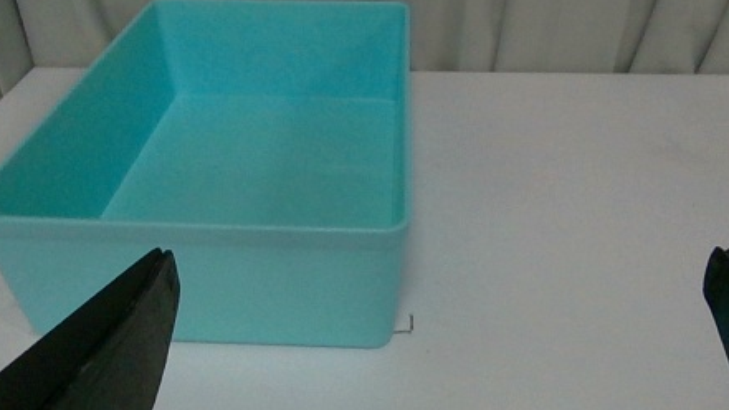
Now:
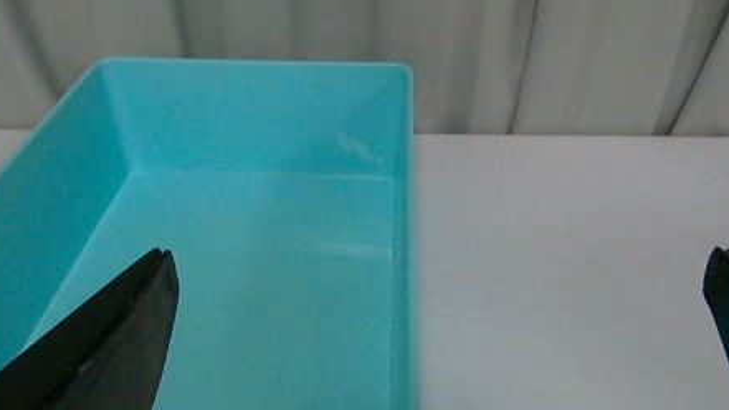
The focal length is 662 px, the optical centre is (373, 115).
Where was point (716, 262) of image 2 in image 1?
on the gripper
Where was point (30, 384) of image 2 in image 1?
on the gripper
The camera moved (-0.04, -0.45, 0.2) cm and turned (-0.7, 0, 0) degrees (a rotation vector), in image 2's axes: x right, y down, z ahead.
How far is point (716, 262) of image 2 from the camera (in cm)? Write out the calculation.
Same point in image 1: it moves with the camera, so can't triangulate
Depth ≈ 10.1 cm
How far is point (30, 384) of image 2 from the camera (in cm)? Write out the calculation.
Same point in image 1: it moves with the camera, so can't triangulate
Depth ≈ 7.0 cm
